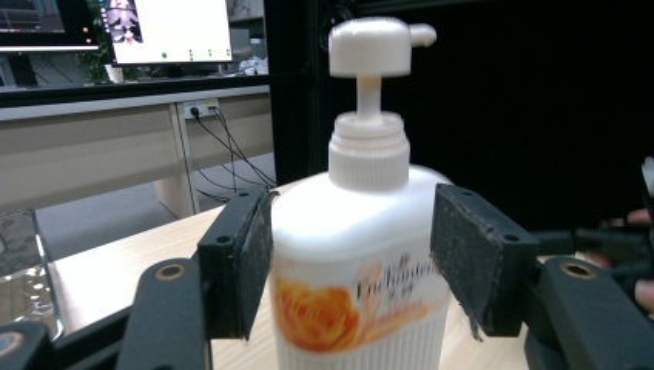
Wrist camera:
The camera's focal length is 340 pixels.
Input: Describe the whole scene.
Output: A white pump bottle with an orange rose on its label stands between two black gripper jaws. Behind it are a desk with monitors and some dangling black cables, and a dark area fills the upper right. Part of a person's hand shows at the right edge.
Input: Determine whether the bottle at (363, 224) is located at a distance greater than 20 cm from the camera.
Output: No
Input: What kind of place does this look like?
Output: An office or lab
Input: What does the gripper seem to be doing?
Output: Gripping a white pump bottle
